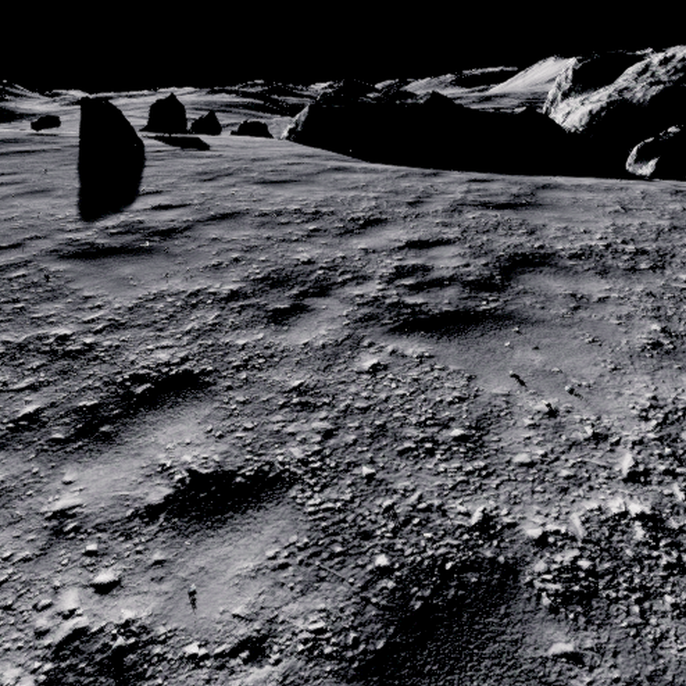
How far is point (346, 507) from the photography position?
2220 millimetres

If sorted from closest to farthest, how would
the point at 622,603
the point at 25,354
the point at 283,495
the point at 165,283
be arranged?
the point at 622,603 → the point at 283,495 → the point at 25,354 → the point at 165,283

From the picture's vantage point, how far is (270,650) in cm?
167

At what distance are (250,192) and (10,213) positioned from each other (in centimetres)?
379

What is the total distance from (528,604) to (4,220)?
25.7 ft

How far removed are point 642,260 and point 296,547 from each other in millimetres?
4892

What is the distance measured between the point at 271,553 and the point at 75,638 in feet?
2.65

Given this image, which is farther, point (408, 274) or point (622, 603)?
point (408, 274)

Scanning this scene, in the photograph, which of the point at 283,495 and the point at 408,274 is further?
the point at 408,274

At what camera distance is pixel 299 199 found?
7.29 meters

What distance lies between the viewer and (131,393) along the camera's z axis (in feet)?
9.67

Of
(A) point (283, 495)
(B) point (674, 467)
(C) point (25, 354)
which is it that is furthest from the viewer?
(C) point (25, 354)

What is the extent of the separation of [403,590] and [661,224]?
6.43m

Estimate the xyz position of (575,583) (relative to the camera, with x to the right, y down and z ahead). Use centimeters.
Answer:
(96, 100, 193)

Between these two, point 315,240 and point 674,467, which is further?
point 315,240

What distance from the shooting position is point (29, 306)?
4.05 meters

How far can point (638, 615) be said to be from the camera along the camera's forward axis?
183cm

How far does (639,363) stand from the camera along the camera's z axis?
10.9 feet

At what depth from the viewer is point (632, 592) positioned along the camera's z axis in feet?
6.28

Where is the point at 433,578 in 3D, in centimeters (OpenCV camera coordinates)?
(38, 99, 193)

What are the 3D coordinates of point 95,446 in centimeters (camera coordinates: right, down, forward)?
(-146, 61, 253)

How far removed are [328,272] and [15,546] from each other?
11.5 ft

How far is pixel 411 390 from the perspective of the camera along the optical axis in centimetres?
302
